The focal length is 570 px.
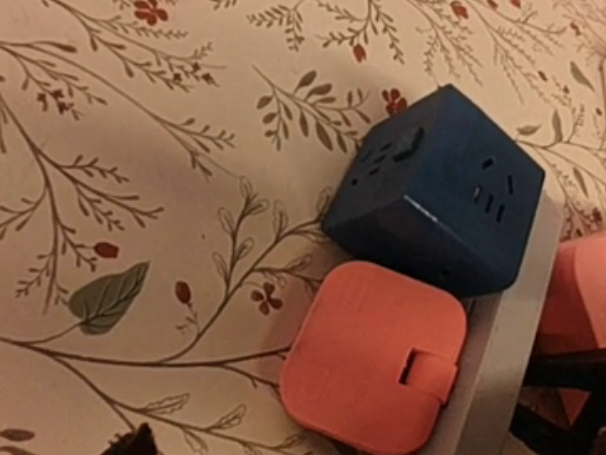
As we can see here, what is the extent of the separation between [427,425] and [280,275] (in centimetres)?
8.0

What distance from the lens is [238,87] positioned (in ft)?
0.774

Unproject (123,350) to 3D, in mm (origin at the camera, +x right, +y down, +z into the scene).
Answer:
(-61, 42, 185)

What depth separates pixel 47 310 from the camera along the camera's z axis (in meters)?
0.176

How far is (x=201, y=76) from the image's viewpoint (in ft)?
0.750

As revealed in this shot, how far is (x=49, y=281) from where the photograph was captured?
178 mm

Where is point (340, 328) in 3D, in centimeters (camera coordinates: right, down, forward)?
(1.3, 3.6, 19.9)

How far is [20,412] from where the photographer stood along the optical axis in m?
0.162

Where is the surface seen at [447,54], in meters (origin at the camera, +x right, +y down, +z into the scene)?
(0.083, -0.101, 0.313)

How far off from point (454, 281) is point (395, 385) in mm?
47

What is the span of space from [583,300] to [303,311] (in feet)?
0.428

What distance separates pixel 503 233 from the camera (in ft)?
0.664

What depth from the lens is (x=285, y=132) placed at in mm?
242

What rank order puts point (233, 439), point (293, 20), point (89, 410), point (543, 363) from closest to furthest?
point (89, 410) → point (233, 439) → point (543, 363) → point (293, 20)

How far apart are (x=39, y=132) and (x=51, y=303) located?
6.0 cm

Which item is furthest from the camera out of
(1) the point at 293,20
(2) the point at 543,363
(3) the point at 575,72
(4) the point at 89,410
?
(3) the point at 575,72

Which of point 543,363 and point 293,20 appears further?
point 293,20

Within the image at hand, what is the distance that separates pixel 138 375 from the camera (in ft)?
0.606

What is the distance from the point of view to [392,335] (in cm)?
19.9

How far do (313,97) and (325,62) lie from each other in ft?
0.074

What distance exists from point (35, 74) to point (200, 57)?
0.070 metres

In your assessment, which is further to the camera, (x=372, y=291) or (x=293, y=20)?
(x=293, y=20)

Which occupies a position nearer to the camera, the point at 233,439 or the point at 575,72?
the point at 233,439
